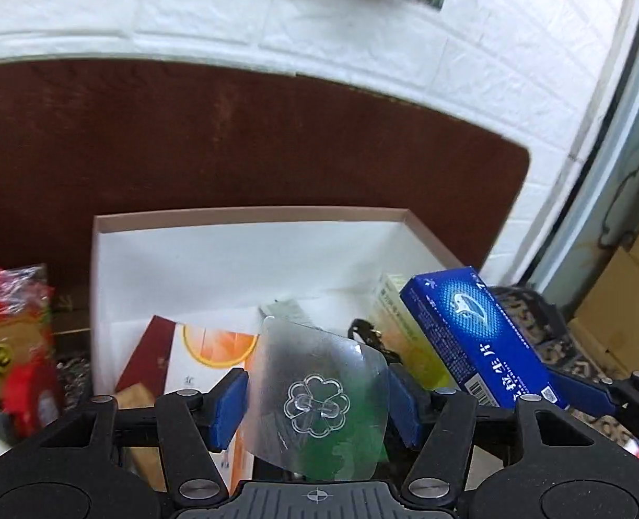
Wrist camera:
Compare the surface at (122,62) with the surface at (503,172): which one is closer to the camera?

surface at (122,62)

Which one is closer to the lens, the surface at (15,320) or the surface at (513,217), in this image?

surface at (15,320)

For the surface at (501,124) and the surface at (123,298), whose distance to the camera is larger?

surface at (501,124)

Tell me the distance from the viewpoint to the surface at (378,129). (in m)

0.346

How far is the surface at (122,62) away from the surface at (15,320) in m?

0.197

how far the surface at (501,124) from the surface at (378,129)
(in m)

0.243

